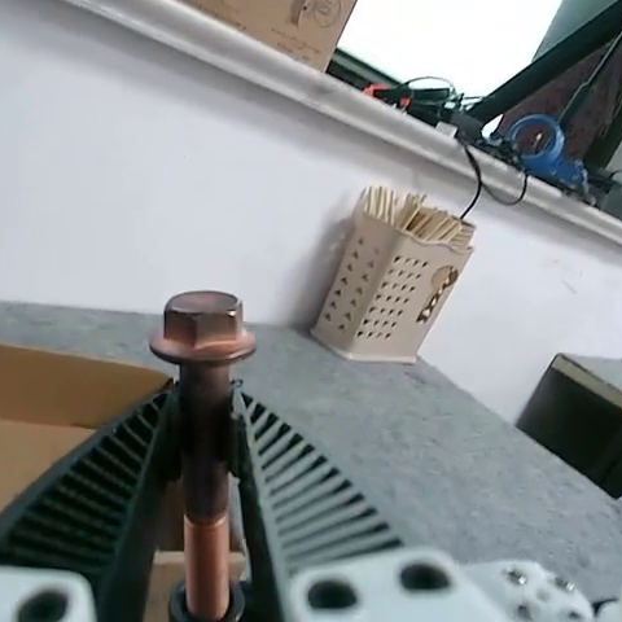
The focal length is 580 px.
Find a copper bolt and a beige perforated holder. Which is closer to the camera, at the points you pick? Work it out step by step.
Copper bolt: at (204, 389), depth ≈ 12.0 cm
Beige perforated holder: at (390, 288), depth ≈ 63.5 cm
Depths: 12.0 < 63.5
Answer: copper bolt
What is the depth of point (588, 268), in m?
1.00
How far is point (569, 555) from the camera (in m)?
0.45
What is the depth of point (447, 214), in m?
0.67
